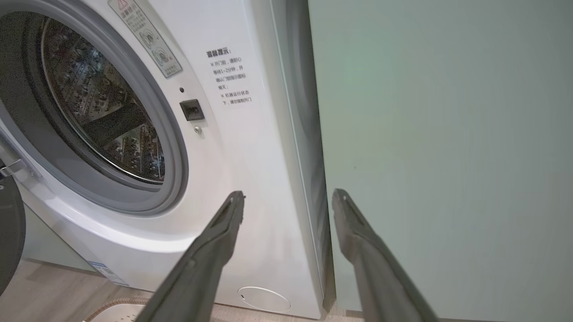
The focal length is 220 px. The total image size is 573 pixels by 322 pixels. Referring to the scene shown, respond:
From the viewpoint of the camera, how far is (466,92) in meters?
0.17

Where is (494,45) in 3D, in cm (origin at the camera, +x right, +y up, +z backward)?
(14.7, 8.2, -14.4)

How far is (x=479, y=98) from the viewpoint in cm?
16.6

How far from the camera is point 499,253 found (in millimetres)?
254

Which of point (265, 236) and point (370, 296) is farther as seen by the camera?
point (265, 236)

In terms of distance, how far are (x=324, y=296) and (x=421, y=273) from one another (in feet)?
0.74

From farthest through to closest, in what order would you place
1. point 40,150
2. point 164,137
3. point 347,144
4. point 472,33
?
point 40,150
point 164,137
point 347,144
point 472,33

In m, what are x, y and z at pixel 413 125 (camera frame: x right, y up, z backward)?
(0.111, 0.032, -0.188)

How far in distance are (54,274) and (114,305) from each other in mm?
586

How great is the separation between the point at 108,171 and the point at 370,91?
1.681 feet

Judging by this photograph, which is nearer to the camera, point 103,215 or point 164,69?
point 164,69

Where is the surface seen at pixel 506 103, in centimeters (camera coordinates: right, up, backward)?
(17.4, 4.7, -16.3)

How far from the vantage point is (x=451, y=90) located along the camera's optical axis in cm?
16.7

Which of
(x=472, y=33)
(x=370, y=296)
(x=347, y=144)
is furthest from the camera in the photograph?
(x=347, y=144)

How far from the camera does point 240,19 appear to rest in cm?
16.4

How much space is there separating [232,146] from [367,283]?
194mm

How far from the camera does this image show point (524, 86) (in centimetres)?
15.4

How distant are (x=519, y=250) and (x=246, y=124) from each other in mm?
349

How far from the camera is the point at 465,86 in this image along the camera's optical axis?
16.3cm

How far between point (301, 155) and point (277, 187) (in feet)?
0.15

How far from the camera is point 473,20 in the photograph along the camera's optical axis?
140 mm

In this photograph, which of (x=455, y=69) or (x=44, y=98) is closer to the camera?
(x=455, y=69)

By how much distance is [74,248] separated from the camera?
0.52 meters
